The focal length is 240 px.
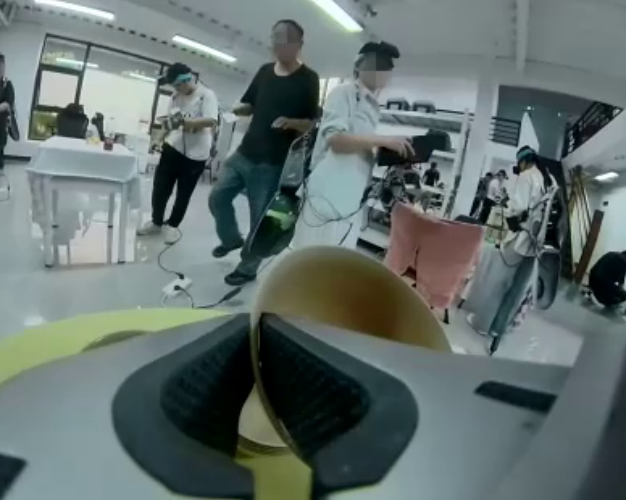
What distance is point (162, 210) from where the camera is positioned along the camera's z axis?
1910mm

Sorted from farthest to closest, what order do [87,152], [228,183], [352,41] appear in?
[352,41]
[228,183]
[87,152]

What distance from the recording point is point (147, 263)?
156.3cm

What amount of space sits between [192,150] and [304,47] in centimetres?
335.3

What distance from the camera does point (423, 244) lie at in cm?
159.3

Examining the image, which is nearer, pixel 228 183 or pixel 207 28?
pixel 228 183

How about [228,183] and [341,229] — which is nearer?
[341,229]

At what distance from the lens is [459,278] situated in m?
1.630

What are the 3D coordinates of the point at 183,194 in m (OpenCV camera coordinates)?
(-1.133, -0.463, 1.898)

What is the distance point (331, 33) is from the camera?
2780 millimetres

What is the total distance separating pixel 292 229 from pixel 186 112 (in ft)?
4.359

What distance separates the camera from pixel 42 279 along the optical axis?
0.951 meters

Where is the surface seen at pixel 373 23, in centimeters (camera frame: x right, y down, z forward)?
(97.4, -284.7, 237.8)

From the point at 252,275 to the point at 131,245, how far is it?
1047mm

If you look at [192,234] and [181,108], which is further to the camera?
[192,234]

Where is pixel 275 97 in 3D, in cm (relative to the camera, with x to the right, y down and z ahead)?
(-20.1, -92.6, 128.8)

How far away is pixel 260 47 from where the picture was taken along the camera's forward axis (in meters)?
3.458

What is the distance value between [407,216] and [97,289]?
79.33 inches

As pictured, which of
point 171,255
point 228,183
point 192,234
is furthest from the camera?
point 192,234

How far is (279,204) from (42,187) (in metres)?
1.386

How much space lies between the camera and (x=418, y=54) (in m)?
2.956

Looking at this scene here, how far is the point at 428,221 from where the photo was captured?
149.7 centimetres

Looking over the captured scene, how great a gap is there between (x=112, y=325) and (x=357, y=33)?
151.06 inches
